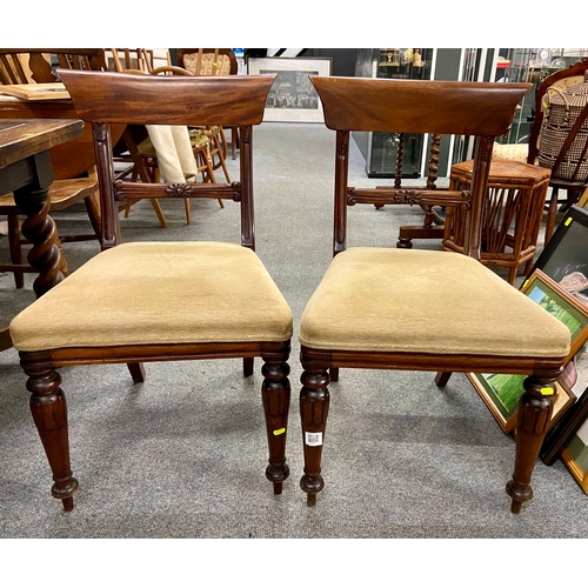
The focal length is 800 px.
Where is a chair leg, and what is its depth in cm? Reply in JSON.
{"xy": [313, 425], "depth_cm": 161.8}
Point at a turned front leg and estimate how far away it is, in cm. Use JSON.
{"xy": [276, 414], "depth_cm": 164.2}
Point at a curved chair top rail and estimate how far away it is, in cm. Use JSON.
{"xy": [419, 105], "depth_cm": 187.9}
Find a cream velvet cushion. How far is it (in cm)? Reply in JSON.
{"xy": [159, 299], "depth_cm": 159.6}
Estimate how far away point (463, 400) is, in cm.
214.8
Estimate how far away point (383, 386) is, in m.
2.212
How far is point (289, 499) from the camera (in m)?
1.762
